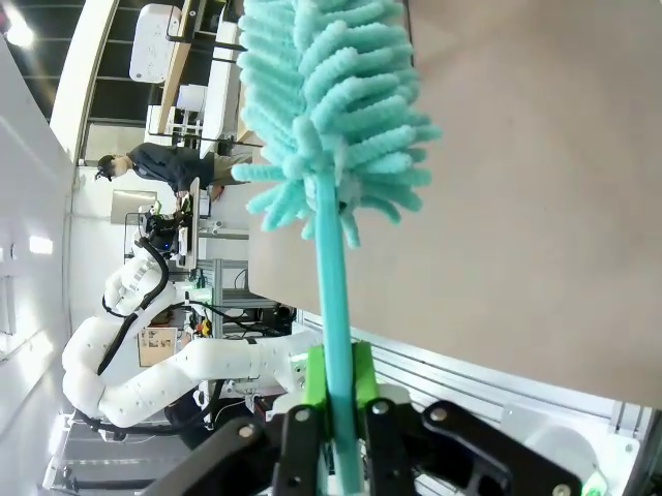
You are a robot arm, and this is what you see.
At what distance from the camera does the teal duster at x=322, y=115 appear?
134 millimetres

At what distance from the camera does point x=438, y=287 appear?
546 millimetres

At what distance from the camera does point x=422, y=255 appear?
584 millimetres

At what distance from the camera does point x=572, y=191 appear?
331 millimetres

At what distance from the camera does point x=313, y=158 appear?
134 millimetres

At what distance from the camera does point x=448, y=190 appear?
523 millimetres

